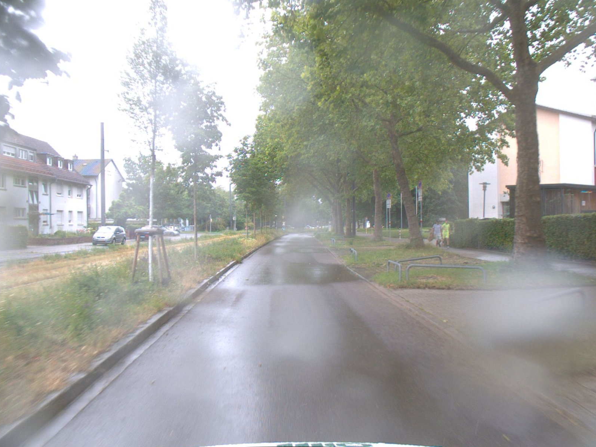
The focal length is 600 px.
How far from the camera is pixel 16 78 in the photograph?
582 centimetres

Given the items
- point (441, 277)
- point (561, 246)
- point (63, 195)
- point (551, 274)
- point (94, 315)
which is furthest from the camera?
point (63, 195)

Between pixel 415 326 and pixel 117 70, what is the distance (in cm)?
851

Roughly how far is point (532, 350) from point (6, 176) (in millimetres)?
53098

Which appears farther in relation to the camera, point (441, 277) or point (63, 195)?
point (63, 195)

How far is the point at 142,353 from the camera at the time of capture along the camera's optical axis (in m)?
7.15

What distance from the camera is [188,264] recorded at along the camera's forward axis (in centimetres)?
1711

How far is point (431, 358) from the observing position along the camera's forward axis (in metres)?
7.09

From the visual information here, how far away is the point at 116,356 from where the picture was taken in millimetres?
6558

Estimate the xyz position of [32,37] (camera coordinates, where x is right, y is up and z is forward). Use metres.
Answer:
(-2.46, 1.65, 5.56)

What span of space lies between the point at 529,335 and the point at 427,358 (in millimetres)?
1311

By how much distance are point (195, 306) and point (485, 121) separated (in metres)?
19.9

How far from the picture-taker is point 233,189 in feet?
155

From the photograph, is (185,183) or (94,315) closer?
(94,315)

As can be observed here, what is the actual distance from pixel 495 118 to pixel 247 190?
56.0 feet

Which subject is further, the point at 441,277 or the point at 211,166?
the point at 211,166

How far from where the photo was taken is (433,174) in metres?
33.0

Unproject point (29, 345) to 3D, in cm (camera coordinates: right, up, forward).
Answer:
(-307, -133, 686)

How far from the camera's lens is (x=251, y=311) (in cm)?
1063

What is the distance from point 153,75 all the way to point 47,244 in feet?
131

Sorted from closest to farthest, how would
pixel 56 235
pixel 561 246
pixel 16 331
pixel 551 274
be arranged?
pixel 16 331 → pixel 551 274 → pixel 561 246 → pixel 56 235

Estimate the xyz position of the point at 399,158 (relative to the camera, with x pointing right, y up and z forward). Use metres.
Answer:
(5.76, 3.49, 34.03)

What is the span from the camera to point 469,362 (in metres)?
6.78
